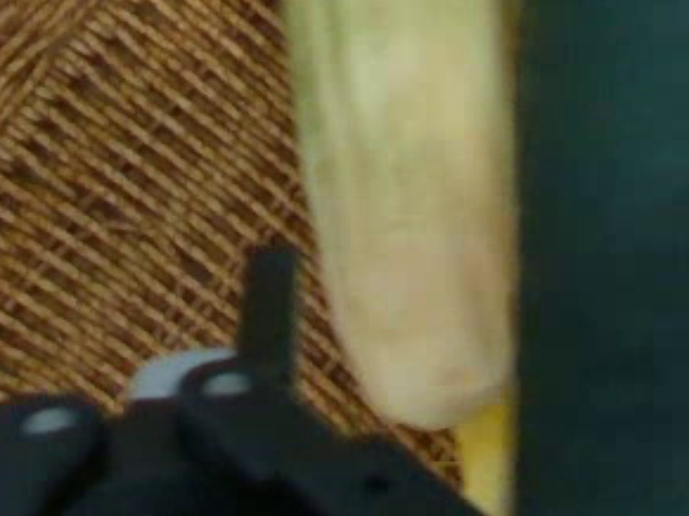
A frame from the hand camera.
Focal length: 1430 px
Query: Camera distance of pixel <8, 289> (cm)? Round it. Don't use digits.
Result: thirty-one centimetres
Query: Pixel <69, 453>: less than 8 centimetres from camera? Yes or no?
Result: no
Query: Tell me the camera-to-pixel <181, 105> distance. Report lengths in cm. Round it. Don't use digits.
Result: thirty-one centimetres
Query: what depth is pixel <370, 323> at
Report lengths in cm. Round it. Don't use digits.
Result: twenty-seven centimetres
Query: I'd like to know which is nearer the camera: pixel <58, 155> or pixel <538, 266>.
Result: pixel <538, 266>
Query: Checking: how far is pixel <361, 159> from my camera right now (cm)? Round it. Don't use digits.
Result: twenty-six centimetres
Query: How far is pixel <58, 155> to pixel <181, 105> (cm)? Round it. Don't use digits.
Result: three centimetres
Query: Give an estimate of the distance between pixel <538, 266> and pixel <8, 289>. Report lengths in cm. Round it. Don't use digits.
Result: twelve centimetres
